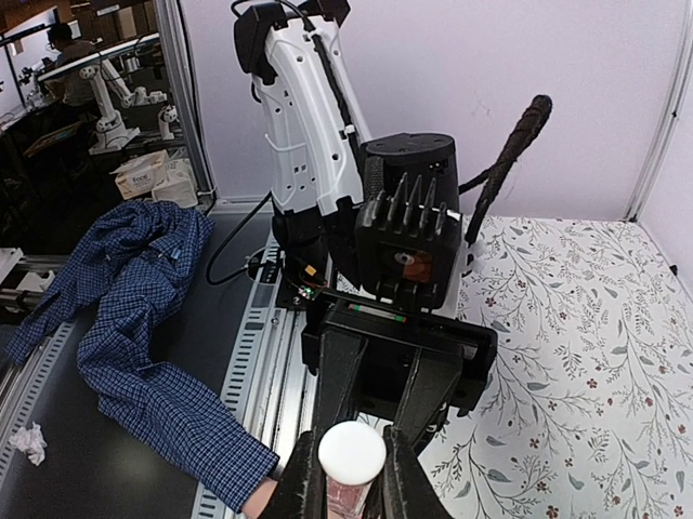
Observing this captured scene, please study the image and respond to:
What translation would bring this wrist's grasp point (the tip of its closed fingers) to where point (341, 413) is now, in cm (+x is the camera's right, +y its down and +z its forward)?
(-0.4, 1.2, 5.1)

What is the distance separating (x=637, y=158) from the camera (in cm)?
65.1

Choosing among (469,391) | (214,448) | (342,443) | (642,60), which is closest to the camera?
(342,443)

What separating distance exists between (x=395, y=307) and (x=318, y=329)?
4.0cm

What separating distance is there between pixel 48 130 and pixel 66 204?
31.60 inches

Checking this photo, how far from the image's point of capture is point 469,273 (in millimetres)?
605

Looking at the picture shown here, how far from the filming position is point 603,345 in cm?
47.1

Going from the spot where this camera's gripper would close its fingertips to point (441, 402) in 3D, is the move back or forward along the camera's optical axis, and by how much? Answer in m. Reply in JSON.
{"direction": "forward", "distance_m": 0.052}

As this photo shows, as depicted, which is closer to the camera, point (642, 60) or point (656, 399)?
point (656, 399)

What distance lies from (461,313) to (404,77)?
42.3cm

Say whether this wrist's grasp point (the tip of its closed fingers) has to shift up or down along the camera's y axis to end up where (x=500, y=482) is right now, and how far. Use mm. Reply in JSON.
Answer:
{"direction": "down", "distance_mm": 209}

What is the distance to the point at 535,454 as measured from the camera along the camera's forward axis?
14.44 inches

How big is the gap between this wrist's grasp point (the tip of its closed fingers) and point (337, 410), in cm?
5.3

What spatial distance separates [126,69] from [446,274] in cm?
94.9

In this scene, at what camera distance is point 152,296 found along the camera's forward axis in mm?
499

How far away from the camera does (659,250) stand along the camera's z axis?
2.036 ft

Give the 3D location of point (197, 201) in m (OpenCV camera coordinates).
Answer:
(-0.340, -0.126, 0.780)

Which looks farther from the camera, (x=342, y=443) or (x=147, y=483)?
(x=147, y=483)

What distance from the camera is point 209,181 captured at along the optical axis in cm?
76.6

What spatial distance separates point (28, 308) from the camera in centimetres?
55.9

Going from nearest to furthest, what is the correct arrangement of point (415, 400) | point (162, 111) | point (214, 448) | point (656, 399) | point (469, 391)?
1. point (415, 400)
2. point (469, 391)
3. point (214, 448)
4. point (656, 399)
5. point (162, 111)

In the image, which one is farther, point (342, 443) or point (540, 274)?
point (540, 274)

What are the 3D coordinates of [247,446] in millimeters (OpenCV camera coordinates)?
(-110, 207, 358)

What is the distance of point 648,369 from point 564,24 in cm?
60.7

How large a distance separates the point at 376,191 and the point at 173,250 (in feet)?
1.747

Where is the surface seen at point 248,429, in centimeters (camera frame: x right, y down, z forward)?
(-12.4, 21.5, 41.5)

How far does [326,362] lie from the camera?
0.159 m
